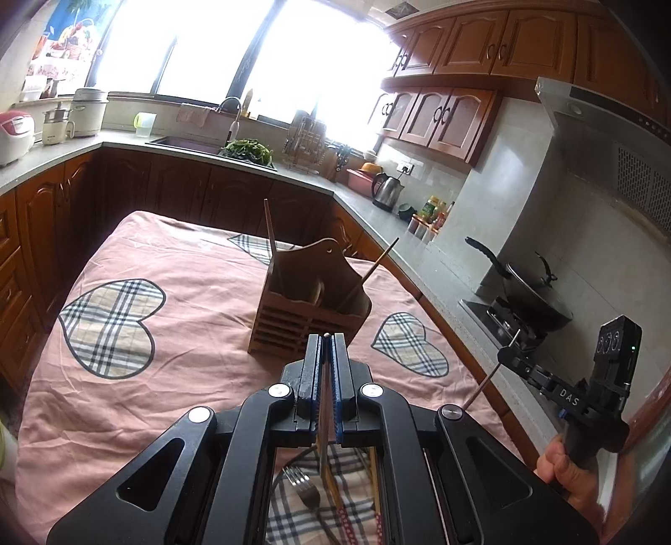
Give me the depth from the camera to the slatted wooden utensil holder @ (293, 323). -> about 34.8 centimetres
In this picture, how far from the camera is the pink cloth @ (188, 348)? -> about 31.9 centimetres
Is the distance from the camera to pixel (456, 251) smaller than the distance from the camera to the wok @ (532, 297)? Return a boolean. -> false
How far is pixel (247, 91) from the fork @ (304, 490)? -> about 221.7 centimetres
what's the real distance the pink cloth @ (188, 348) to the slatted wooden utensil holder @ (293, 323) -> about 15.6 centimetres
